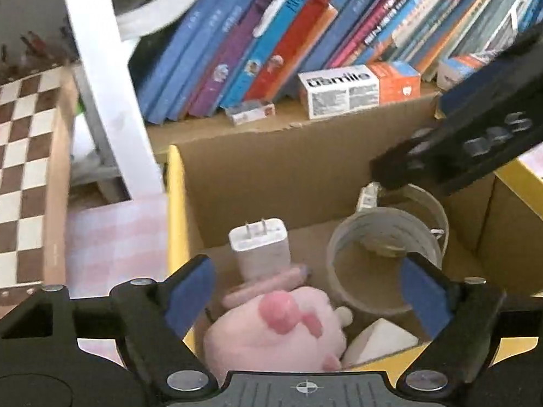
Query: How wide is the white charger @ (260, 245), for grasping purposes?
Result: 4 cm or so.
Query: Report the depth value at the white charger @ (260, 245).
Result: 30 cm from the camera.
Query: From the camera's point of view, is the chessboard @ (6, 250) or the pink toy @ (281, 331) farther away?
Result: Looks like the chessboard.
